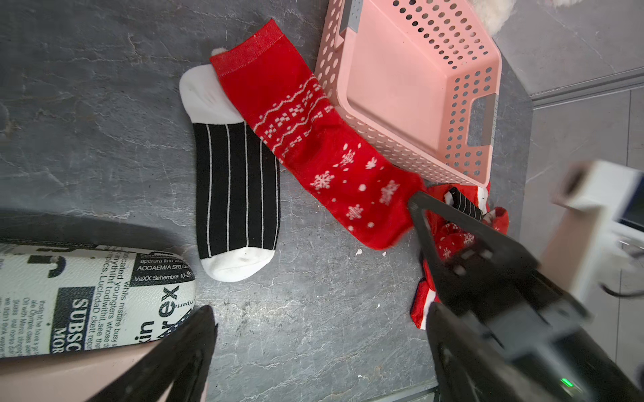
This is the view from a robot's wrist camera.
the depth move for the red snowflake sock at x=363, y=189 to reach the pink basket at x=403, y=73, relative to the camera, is farther
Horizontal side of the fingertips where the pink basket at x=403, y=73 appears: right
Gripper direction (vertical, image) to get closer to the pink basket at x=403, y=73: up.
